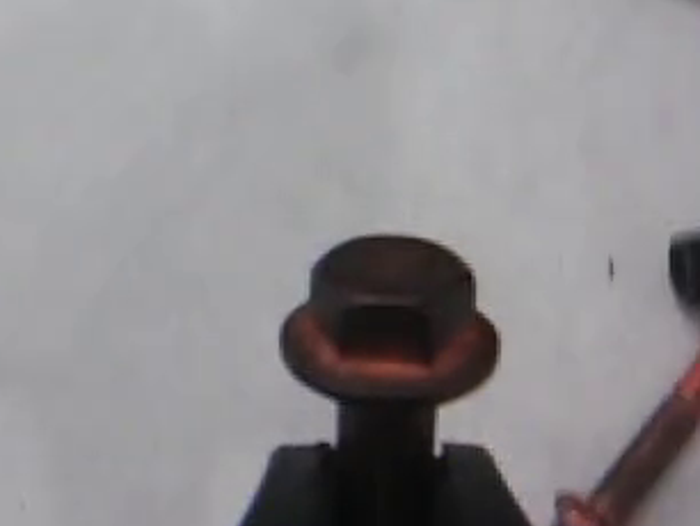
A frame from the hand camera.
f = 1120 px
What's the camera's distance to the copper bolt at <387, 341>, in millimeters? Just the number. 96
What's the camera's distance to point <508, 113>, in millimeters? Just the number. 280
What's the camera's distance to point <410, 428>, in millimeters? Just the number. 100
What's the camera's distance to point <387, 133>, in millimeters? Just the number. 280
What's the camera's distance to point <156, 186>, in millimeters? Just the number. 279
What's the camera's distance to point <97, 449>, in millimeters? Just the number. 264
